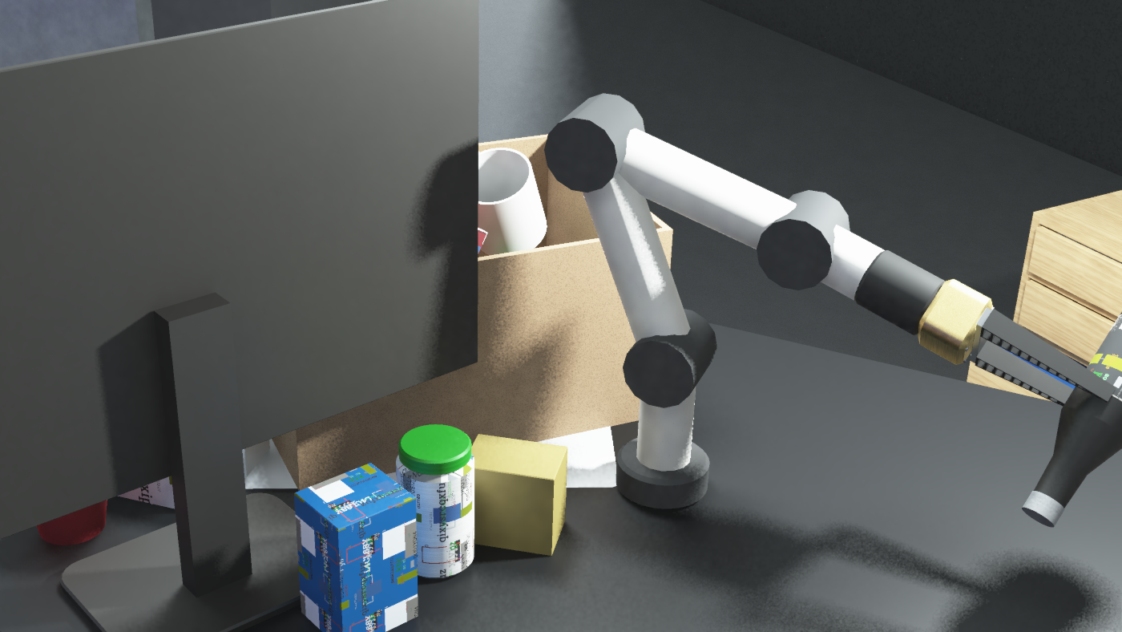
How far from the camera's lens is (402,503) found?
4.041 ft

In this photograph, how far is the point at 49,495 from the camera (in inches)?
46.83

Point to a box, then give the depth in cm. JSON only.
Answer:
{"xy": [518, 493], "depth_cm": 135.7}

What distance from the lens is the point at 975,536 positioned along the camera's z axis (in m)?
1.428

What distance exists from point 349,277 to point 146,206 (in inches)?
8.46

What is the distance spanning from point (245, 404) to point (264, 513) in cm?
16.7

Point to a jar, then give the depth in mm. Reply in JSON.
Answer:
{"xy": [440, 496], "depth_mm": 1298}

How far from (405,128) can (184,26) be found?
62.35 inches

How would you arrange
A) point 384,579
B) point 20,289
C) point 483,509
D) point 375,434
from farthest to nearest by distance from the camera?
point 375,434 > point 483,509 > point 384,579 > point 20,289

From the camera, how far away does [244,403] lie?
1284mm

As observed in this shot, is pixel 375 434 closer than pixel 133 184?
No

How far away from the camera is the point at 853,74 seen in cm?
498.6

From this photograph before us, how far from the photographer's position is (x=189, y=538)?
4.160ft

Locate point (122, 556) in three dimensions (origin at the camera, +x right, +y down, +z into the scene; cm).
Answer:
(-39.7, 21.7, 134.5)

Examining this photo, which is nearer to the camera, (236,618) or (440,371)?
(236,618)

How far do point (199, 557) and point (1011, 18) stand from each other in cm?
373.6

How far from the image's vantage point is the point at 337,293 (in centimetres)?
130.8

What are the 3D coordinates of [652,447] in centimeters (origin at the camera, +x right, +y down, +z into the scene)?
(8.9, 12.7, 144.2)

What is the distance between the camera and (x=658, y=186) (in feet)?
4.411
